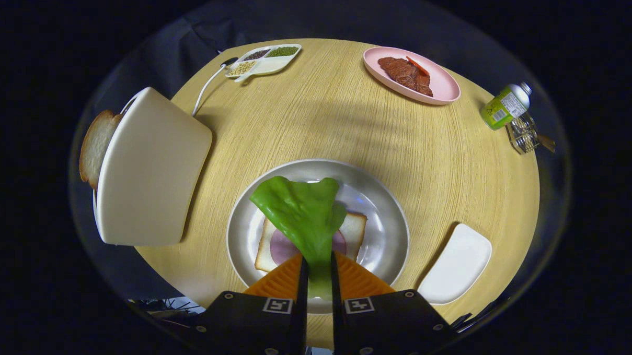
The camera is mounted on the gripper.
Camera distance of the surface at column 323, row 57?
294 millimeters
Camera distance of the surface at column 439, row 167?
199 millimeters
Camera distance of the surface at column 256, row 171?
224 millimeters
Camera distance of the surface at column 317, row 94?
255 millimeters
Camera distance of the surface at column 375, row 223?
180 millimeters
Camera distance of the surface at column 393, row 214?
165 millimeters
